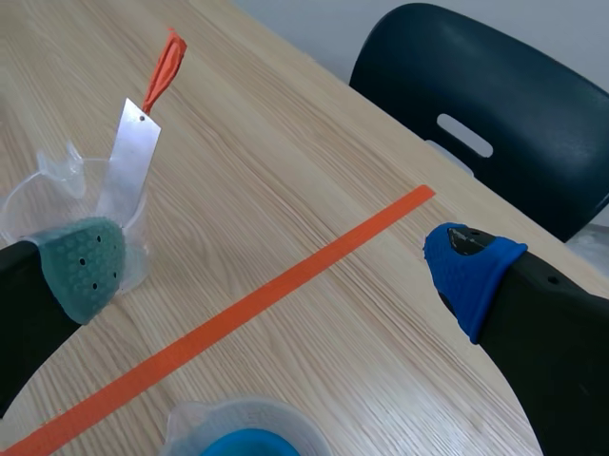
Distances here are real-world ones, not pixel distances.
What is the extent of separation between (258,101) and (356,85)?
0.256 meters

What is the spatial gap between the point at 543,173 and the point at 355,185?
273 mm

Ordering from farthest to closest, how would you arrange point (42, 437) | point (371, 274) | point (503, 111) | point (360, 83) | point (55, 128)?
point (360, 83) > point (503, 111) > point (55, 128) > point (371, 274) > point (42, 437)

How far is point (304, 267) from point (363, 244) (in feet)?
0.221

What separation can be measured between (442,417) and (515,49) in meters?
0.509

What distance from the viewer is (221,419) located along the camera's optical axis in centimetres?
20.7

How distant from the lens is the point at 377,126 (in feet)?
1.619

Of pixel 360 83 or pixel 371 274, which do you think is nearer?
pixel 371 274

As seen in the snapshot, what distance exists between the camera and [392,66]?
2.039 ft

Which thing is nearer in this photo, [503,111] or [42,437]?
[42,437]

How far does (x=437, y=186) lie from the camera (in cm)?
43.7

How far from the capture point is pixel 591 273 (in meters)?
0.384

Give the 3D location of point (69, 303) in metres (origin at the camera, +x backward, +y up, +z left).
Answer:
(-0.086, -0.018, 0.056)

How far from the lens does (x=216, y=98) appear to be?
1.621 feet

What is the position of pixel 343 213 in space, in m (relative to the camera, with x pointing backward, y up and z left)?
(-0.397, 0.014, -0.035)

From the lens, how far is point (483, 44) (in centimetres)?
54.5

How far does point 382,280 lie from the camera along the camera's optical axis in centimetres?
35.2

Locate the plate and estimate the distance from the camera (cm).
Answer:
(128, 161), 27.3 cm
